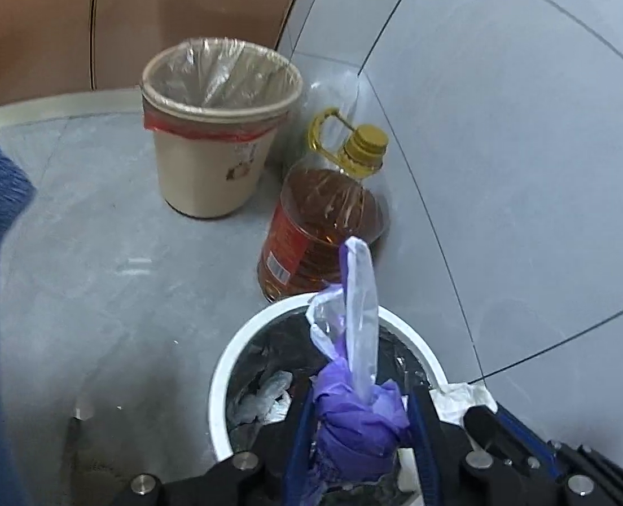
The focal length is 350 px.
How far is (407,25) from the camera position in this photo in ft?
1.56

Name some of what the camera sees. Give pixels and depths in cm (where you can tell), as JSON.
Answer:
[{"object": "clear liner", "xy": [218, 79]}, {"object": "white bin", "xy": [223, 359], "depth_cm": 29.1}, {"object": "large oil bottle", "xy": [322, 229], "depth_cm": 46.5}, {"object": "crumpled purple plastic bag", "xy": [356, 438], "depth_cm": 9.3}]

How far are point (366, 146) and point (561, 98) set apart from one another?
0.22 metres

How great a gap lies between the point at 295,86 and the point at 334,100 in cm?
9.5

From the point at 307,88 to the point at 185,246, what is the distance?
0.39 m

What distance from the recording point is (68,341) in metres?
0.48

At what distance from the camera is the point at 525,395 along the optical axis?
25.8cm

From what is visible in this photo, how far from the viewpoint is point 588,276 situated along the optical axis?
0.21 meters

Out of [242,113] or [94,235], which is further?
[94,235]

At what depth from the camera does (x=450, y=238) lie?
38.2 centimetres

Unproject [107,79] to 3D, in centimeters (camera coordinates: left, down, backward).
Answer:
(52.9, -45.6, -69.0)

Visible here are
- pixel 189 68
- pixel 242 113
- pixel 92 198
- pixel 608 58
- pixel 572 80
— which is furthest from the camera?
pixel 92 198

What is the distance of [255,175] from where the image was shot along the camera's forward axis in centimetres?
65.4

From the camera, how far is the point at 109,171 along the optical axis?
0.69 metres

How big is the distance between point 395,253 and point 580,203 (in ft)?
0.97

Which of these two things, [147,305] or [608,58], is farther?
[147,305]

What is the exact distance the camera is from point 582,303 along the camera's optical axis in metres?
0.21

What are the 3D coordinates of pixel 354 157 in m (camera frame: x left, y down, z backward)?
(-0.049, -0.115, -0.403)
